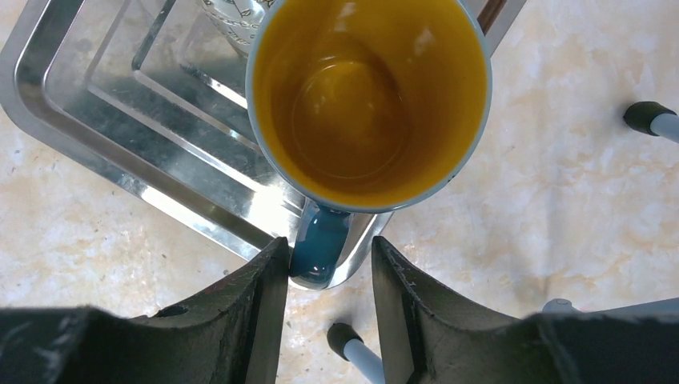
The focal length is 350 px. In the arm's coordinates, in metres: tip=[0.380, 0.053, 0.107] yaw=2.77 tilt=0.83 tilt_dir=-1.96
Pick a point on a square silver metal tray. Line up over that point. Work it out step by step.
Square silver metal tray: pixel (72, 136)
Where the gripper would land: (330, 242)
Gap right in the image ≈ -0.166 m
Gap up in the image ≈ 0.053 m
Image right, in the arm's axes = (cos(yaw), sin(yaw)) = (cos(2.77), sin(2.77)) = (-0.932, 0.363)
Image up, in the arm's axes = (-sin(yaw), cos(yaw)) = (-0.363, -0.932)
Move = gap right × image right + gap up × image up = -0.166 × (-0.932, 0.363) + 0.053 × (-0.363, -0.932) = (0.135, -0.110) m
Goal = tip + move = (0.380, 0.053) + (0.135, -0.110) = (0.515, -0.057) m
Distance to move = √(0.135² + (-0.110)²) = 0.174 m
Already lined up (within 0.02 m)? 0.174 ≥ 0.02, so no
